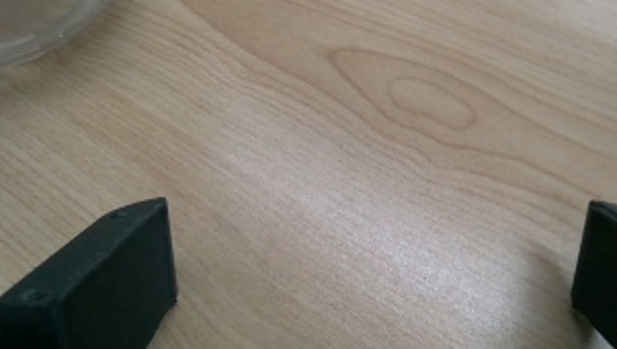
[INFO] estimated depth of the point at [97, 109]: 4.9 in
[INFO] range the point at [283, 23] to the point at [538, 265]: 3.8 in
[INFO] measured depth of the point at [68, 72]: 5.2 in
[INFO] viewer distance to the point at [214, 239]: 4.1 in
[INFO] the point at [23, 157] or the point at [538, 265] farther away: The point at [23, 157]
